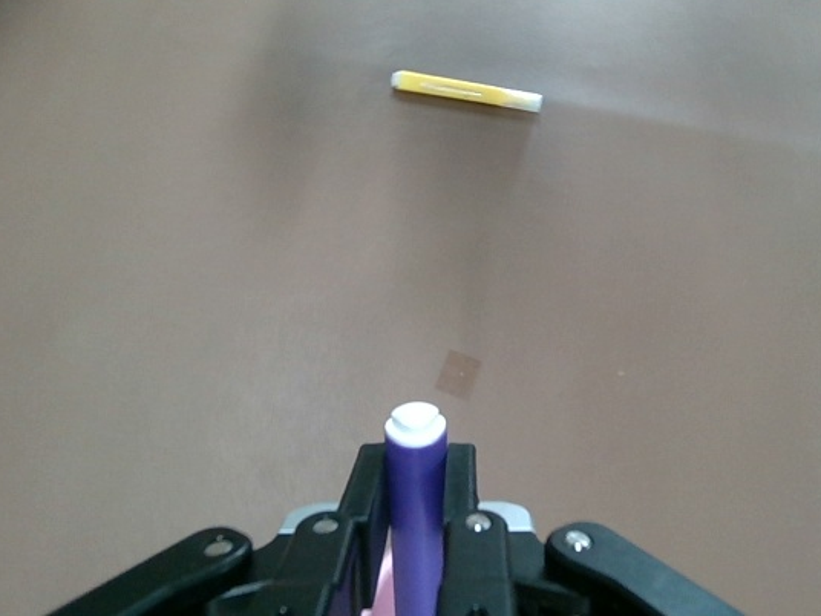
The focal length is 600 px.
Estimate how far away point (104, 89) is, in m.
0.481
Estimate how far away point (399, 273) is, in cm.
43.5
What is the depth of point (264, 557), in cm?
11.6
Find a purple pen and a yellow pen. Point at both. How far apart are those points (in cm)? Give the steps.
Purple pen: at (417, 486), depth: about 14.4 cm
Yellow pen: at (466, 91), depth: about 53.2 cm
Gap in the image plane: about 20.4 cm
Depth gap = 53.2 - 14.4 = 38.8 cm
Straight-line distance = sqrt(gap in the image plane^2 + depth gap^2) = sqrt(20.4^2 + 38.8^2) = 43.8 cm
